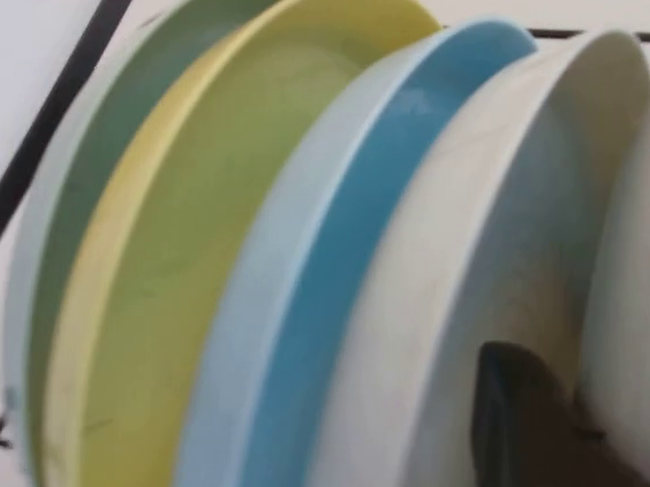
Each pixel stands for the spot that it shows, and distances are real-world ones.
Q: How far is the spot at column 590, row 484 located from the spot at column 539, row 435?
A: approx 0.011 m
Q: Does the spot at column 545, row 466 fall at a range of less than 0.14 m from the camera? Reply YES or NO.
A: YES
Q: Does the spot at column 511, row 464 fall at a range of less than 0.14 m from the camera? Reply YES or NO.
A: YES
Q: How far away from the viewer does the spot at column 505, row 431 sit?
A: Close to 0.085 m.
